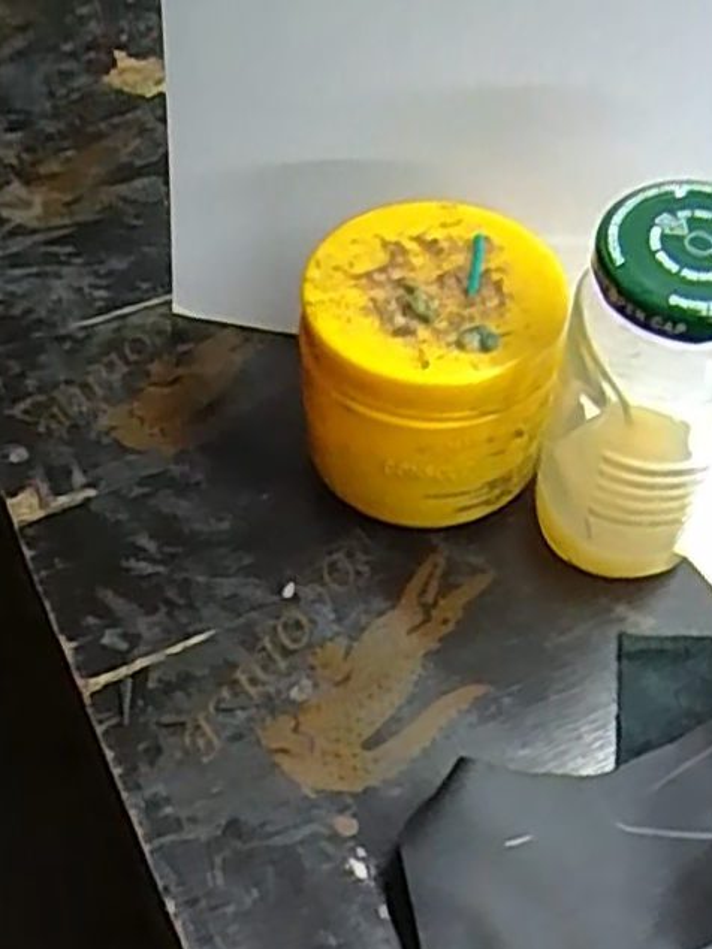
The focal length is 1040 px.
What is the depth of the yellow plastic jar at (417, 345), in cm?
38.9
